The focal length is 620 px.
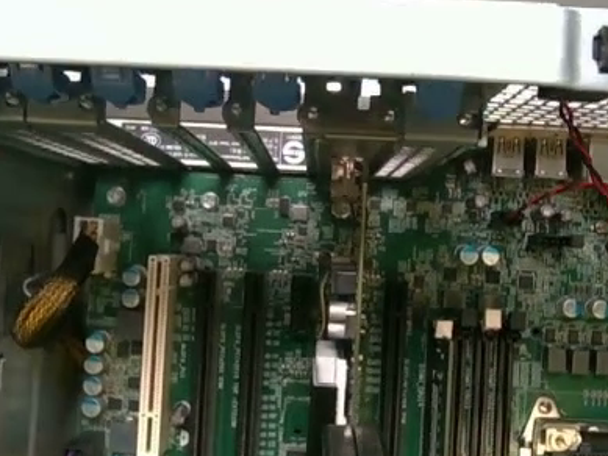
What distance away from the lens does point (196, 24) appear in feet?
0.40

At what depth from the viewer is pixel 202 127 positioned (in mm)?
171

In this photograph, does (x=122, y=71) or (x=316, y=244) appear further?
(x=316, y=244)

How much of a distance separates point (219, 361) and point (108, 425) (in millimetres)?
56

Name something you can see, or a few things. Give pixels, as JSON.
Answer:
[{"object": "gpu", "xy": [357, 303]}]

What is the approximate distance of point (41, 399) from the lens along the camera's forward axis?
0.817ft

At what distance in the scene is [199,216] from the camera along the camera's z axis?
0.28 meters

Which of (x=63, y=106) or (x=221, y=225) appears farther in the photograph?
(x=221, y=225)

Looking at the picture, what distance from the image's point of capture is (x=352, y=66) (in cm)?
12.2

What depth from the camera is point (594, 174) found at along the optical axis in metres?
0.24

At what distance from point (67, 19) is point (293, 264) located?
167 millimetres

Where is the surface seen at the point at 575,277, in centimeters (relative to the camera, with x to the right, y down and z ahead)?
(12.0, 2.2, 27.0)

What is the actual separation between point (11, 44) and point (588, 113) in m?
0.18

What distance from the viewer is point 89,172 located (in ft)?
0.90

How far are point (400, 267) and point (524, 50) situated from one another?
0.523 ft

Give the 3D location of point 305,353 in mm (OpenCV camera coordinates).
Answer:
(1, 55, 272)

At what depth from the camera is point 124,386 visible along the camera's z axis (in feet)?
0.90

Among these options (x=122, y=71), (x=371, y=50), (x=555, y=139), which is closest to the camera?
(x=371, y=50)
